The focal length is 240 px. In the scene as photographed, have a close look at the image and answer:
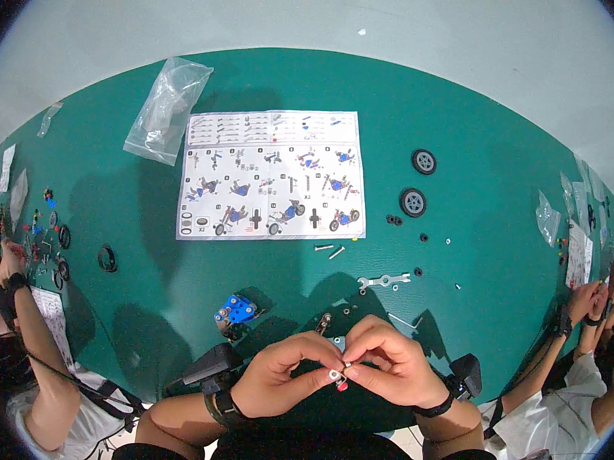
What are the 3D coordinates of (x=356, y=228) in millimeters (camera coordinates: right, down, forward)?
(58, -2, 274)

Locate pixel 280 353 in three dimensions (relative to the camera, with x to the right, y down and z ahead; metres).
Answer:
(-0.023, 0.106, 0.183)

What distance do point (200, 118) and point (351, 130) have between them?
0.665 ft

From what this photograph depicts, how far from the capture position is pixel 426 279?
27.6 cm

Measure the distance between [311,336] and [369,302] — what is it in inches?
4.03

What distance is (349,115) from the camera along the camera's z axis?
11.30 inches

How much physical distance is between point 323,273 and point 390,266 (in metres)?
0.084

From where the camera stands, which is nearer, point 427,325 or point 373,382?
point 373,382

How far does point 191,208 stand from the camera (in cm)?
26.5

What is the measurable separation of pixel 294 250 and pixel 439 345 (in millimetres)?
248

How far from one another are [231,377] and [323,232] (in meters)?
0.190

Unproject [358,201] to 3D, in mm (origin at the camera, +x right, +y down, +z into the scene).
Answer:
(61, -35, 279)

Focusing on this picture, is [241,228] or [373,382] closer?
[373,382]

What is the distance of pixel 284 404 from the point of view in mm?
170

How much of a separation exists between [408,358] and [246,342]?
0.613ft

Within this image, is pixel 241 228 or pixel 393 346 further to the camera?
pixel 241 228

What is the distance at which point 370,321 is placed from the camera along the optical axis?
0.694 ft

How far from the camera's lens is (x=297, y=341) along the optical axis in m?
0.187

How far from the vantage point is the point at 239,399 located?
17.7cm

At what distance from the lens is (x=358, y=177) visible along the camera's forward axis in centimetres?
28.1

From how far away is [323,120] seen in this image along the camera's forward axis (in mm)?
288
